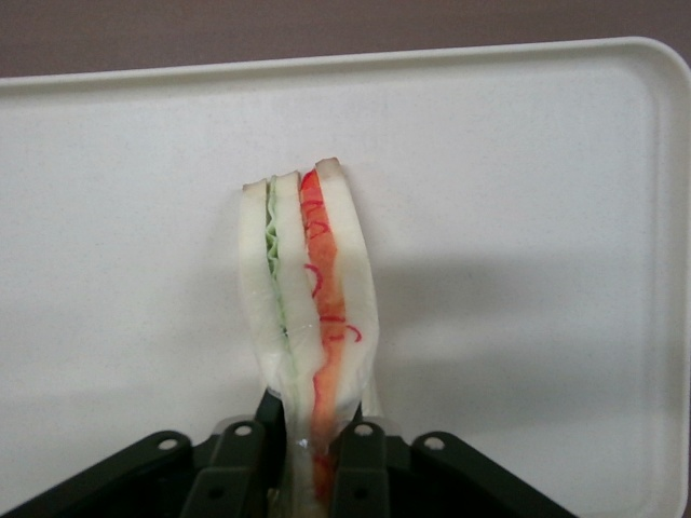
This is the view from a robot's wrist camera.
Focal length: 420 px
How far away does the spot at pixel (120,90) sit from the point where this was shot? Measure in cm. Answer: around 19.3 centimeters
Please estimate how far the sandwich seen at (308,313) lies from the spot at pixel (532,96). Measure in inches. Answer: around 6.1 inches
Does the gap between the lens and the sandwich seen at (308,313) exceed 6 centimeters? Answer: yes
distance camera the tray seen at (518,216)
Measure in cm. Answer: around 20.9 centimeters
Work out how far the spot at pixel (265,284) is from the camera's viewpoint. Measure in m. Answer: around 0.154 meters
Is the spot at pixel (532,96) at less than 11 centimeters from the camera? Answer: no
